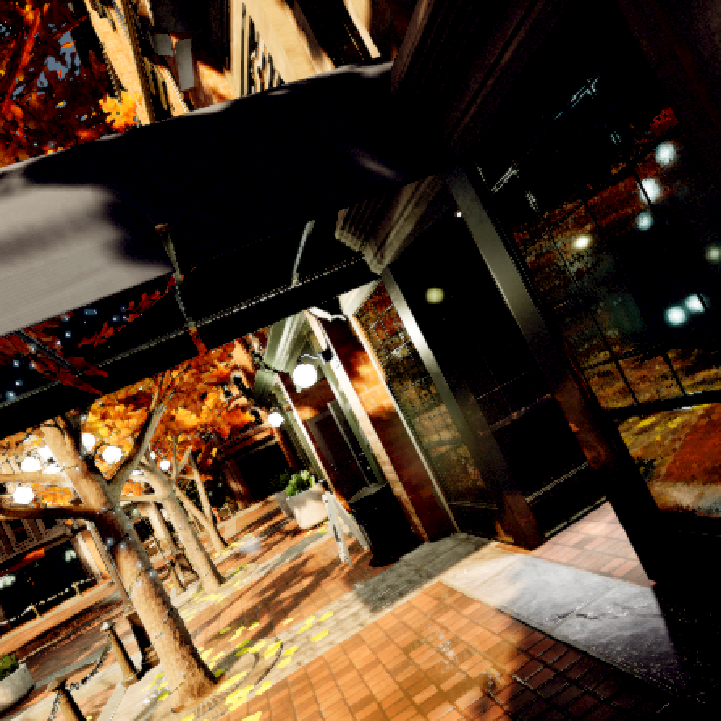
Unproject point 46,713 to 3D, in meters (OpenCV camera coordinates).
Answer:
(-4.85, 5.45, 7.49)

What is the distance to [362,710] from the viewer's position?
135 inches

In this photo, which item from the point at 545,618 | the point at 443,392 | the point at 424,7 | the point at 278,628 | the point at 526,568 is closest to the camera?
the point at 424,7

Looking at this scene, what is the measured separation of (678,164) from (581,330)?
108 centimetres

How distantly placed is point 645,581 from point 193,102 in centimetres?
857

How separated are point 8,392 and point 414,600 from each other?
395cm

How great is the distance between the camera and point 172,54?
7.07 m

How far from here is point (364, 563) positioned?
22.9ft

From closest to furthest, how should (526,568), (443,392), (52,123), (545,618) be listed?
(545,618)
(526,568)
(443,392)
(52,123)

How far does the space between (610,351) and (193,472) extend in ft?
50.9

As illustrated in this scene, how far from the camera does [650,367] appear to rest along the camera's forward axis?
2759 mm

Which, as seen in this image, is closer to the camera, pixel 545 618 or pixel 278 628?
pixel 545 618

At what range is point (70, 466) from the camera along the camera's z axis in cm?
514

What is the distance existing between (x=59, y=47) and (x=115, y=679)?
8.67 metres

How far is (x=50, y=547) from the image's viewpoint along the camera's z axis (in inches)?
1140

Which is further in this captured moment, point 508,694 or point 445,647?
point 445,647

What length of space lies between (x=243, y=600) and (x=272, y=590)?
686 mm

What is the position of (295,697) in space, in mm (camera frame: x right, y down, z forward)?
(-548, 2822, 4095)

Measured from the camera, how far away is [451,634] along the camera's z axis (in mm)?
3898

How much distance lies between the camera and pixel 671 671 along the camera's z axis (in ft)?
8.09

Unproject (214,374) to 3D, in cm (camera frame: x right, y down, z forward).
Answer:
(-468, 49, 1652)

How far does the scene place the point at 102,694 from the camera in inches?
286

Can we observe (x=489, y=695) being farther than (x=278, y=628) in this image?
No
